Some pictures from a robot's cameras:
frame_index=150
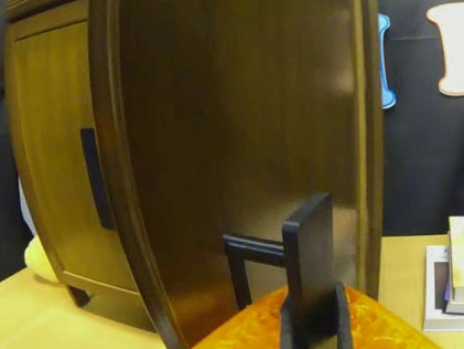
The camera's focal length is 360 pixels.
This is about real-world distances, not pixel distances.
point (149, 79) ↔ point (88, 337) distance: 24.8 in
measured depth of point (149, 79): 4.5 in
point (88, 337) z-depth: 21.8 in
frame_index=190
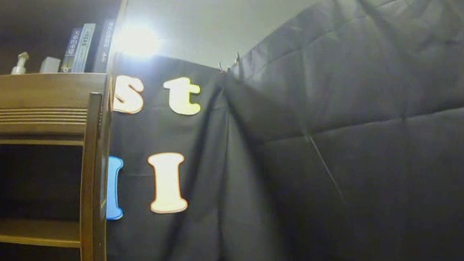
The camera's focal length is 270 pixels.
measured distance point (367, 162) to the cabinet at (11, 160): 40.1 in
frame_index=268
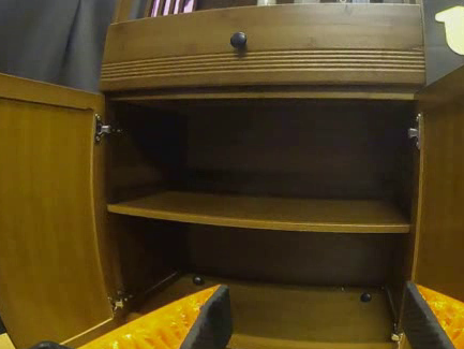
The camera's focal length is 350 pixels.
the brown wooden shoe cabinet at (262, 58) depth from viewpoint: 19.6 in
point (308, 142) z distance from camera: 32.4 in
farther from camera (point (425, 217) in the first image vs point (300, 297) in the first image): point (425, 217) in the first image
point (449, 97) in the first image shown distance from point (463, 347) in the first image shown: 29.5 in
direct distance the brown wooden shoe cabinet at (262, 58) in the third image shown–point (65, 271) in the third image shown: 19.8 in
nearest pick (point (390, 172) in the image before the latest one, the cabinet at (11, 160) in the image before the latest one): point (390, 172) in the image before the latest one
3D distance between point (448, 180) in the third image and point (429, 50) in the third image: 40.6 in
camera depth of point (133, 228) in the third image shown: 27.7 in
